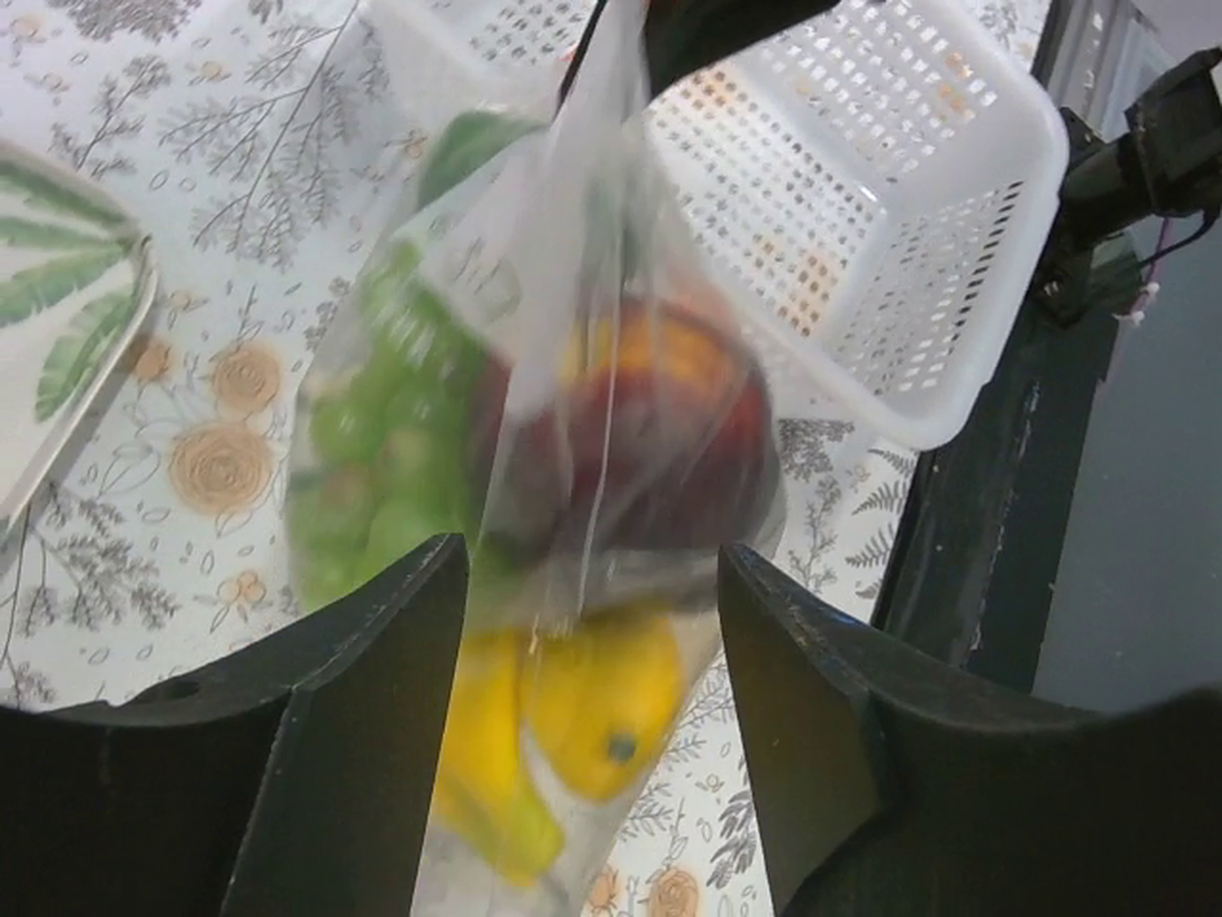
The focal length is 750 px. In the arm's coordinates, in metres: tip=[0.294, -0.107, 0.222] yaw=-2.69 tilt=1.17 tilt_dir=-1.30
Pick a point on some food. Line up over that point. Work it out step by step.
Food: at (600, 686)
Going straight down, the gripper lands at: (416, 613)
Gap right in the image ≈ 0.021 m
Gap up in the image ≈ -0.027 m
Image right, in the arm's axes = (cos(yaw), sin(yaw)) = (cos(-2.69), sin(-2.69)) = (-0.900, -0.436)
Image up, in the arm's axes = (-sin(yaw), cos(yaw)) = (0.436, -0.900)
Move = gap right × image right + gap up × image up = 0.021 × (-0.900, -0.436) + (-0.027) × (0.436, -0.900) = (-0.031, 0.015) m
Target = tip + move = (0.294, -0.107) + (-0.031, 0.015) = (0.263, -0.092) m
Distance to move = √((-0.031)² + 0.015²) = 0.034 m
Lined up to begin with (within 0.02 m)? 0.034 ≥ 0.02, so no
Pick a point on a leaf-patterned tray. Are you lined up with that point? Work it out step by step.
Leaf-patterned tray: at (79, 276)
Going straight down, the gripper lands at: (416, 613)
Gap right in the image ≈ -0.147 m
Gap up in the image ≈ 0.132 m
Image right, in the arm's axes = (cos(yaw), sin(yaw)) = (cos(-2.69), sin(-2.69)) = (-0.900, -0.436)
Image up, in the arm's axes = (-sin(yaw), cos(yaw)) = (0.436, -0.900)
Move = gap right × image right + gap up × image up = -0.147 × (-0.900, -0.436) + 0.132 × (0.436, -0.900) = (0.190, -0.055) m
Target = tip + move = (0.294, -0.107) + (0.190, -0.055) = (0.484, -0.162) m
Distance to move = √(0.190² + (-0.055)²) = 0.198 m
Lined up (within 0.02 m)? 0.198 ≥ 0.02, so no
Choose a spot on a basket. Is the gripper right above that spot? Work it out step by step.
Basket: at (867, 163)
Going straight down, the gripper lands at: (416, 613)
Gap right in the image ≈ 0.270 m
Gap up in the image ≈ 0.295 m
Image right, in the arm's axes = (cos(yaw), sin(yaw)) = (cos(-2.69), sin(-2.69)) = (-0.900, -0.436)
Image up, in the arm's axes = (-sin(yaw), cos(yaw)) = (0.436, -0.900)
Move = gap right × image right + gap up × image up = 0.270 × (-0.900, -0.436) + 0.295 × (0.436, -0.900) = (-0.114, -0.383) m
Target = tip + move = (0.294, -0.107) + (-0.114, -0.383) = (0.180, -0.490) m
Distance to move = √((-0.114)² + (-0.383)²) = 0.400 m
Lined up (within 0.02 m)? 0.400 ≥ 0.02, so no
